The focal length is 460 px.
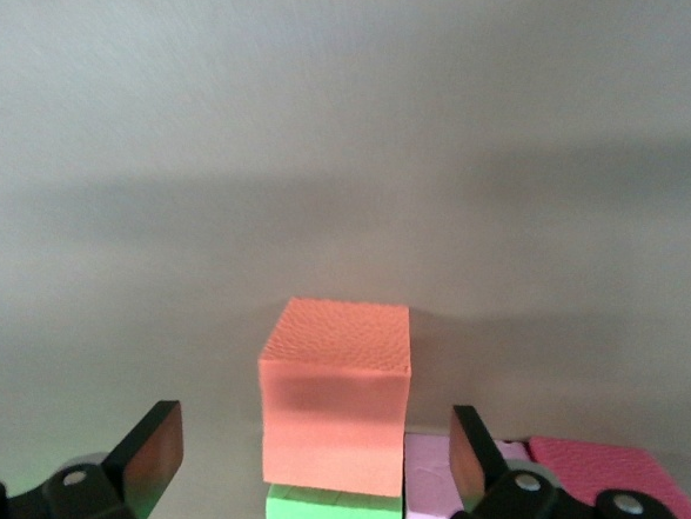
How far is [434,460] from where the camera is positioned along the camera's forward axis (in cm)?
22.9

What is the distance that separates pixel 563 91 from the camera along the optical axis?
0.184m

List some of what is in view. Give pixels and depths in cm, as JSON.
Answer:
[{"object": "green cube", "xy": [333, 512], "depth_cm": 19.7}, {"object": "orange foam cube", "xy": [335, 393], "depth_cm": 17.2}, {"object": "pale pink cube", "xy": [436, 474], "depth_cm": 21.8}]

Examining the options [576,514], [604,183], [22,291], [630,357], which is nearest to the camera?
[576,514]

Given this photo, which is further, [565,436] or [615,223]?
[565,436]

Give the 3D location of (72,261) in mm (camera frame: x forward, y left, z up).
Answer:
(238, 144, -1)

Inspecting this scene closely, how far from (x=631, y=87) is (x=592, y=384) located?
0.140 m

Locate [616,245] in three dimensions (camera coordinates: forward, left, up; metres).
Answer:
(0.203, -0.122, 0.006)

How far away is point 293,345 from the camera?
0.182m

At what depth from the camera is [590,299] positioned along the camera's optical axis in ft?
0.700

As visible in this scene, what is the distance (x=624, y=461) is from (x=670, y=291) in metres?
0.090

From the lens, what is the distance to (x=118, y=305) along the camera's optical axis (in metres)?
0.244

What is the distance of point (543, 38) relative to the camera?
0.585ft

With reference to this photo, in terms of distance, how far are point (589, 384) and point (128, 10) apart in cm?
27.7

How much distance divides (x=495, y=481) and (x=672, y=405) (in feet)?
0.574

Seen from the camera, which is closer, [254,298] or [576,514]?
[576,514]

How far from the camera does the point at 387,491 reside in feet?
0.608

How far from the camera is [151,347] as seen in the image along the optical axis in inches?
9.89
